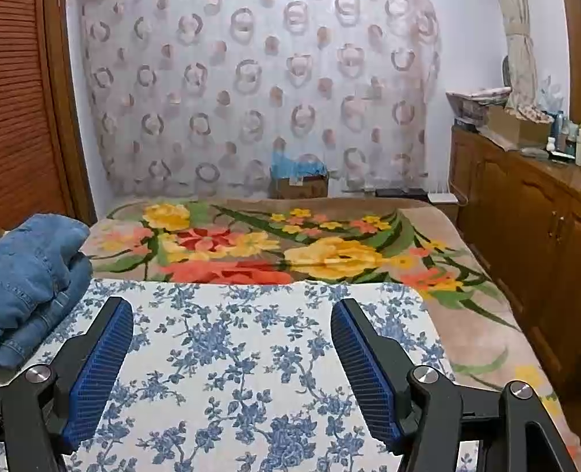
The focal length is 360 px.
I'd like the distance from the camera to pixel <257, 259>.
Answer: The depth is 3.8 ft.
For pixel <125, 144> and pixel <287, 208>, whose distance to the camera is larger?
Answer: Pixel <125, 144> is the more distant one.
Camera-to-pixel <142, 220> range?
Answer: The camera is 4.6 ft from pixel <142, 220>.
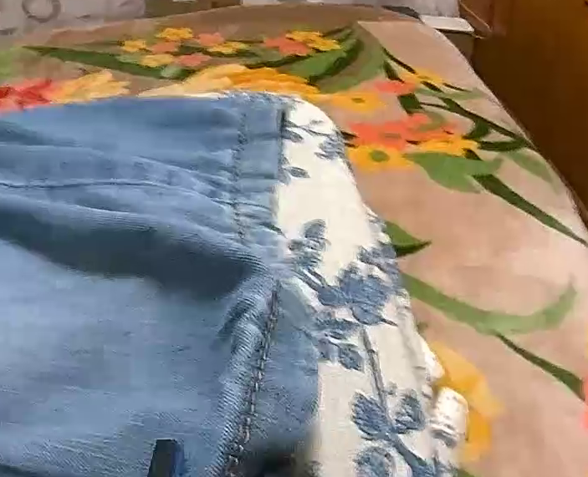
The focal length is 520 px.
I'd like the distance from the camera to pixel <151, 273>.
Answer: The depth is 0.5 ft.
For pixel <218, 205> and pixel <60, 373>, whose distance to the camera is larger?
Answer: Pixel <218, 205> is the more distant one.
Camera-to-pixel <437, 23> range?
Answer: The camera is 5.7 ft from pixel <437, 23>.
